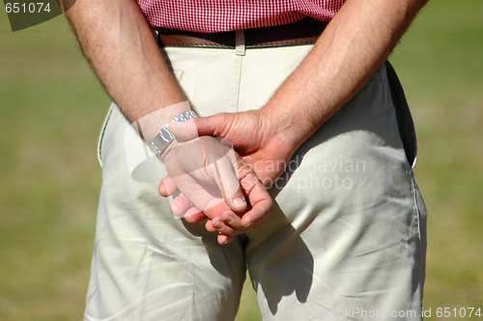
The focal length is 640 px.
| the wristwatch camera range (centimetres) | 71.6 |
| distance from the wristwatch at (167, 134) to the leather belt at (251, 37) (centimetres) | 15.1 |
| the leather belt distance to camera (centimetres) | 74.6 |
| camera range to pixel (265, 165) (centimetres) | 71.8 |
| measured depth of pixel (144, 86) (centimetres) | 72.6 |
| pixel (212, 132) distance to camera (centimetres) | 71.1 |
